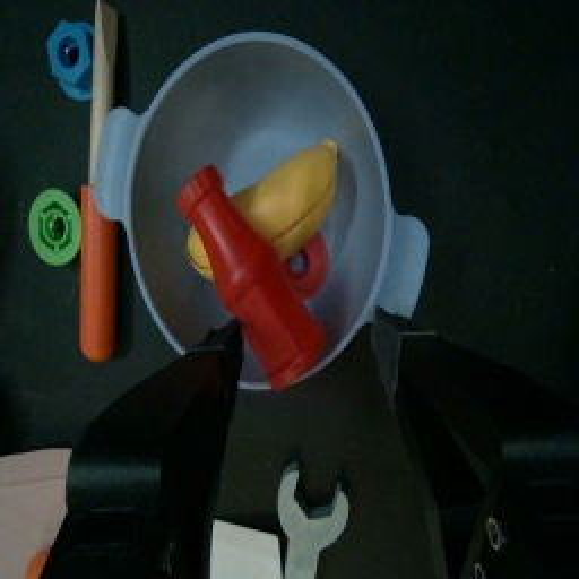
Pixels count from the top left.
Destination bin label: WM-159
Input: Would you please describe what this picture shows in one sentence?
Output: Black gripper jaws are positioned near a pale two-handled bowl holding a toy banana, a red bottle and a red ring-like piece, with a knife, blue and green nut-like pieces and a grey wrench around it on a dark surface.
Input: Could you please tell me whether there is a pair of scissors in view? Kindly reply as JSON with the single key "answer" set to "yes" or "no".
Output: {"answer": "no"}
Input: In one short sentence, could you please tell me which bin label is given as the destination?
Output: The destination bin label is WM-159.
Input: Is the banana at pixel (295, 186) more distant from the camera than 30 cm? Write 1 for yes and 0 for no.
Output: 0
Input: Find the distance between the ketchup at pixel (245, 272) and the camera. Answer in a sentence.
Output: That's 14.8 cm.
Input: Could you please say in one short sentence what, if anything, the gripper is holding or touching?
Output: The gripper does not appear to be holding anything, though its open jaws are close to the rim of the bowl.
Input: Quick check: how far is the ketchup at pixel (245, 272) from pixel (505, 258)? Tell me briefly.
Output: About 15.1 cm, straight-line.
